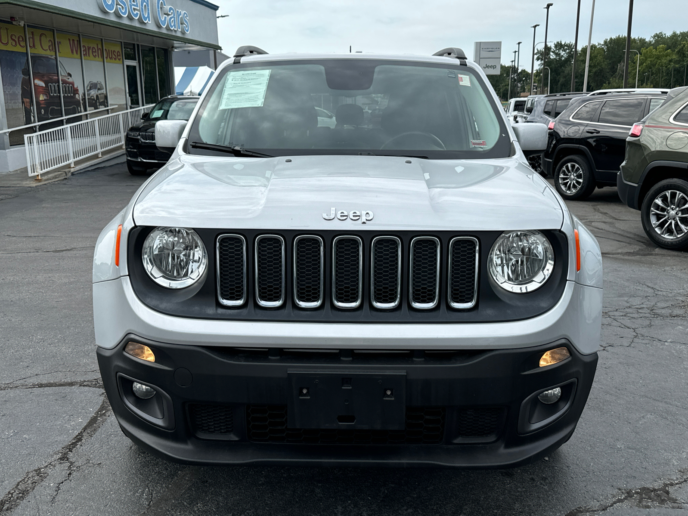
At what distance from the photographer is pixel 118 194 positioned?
12203 millimetres

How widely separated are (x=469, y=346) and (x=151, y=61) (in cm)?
2577

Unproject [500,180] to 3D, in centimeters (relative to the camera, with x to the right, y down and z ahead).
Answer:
(65, -32, 272)

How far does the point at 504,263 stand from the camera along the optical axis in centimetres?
233

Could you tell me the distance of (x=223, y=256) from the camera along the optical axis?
228cm

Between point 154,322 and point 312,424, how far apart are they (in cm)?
64

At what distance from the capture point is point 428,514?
2.61 metres

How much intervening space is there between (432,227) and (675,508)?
1.59 meters

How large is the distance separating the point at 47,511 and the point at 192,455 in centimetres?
76

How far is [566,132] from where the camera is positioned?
36.7 feet

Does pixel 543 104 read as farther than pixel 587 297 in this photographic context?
Yes

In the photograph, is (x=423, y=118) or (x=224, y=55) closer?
(x=423, y=118)

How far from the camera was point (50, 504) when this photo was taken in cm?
265

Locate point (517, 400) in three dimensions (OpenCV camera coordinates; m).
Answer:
(0.60, 0.49, 2.26)

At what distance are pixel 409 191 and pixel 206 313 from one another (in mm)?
872

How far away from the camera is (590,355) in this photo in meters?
2.40

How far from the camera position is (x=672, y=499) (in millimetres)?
2723

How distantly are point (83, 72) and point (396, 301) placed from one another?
20439mm

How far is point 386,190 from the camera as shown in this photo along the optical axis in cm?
246

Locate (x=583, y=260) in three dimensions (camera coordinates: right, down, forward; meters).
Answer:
(0.89, 0.01, 2.44)

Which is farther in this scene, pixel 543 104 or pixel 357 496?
pixel 543 104

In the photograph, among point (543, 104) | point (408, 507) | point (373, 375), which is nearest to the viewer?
point (373, 375)

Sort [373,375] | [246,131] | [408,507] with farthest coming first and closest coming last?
[246,131], [408,507], [373,375]
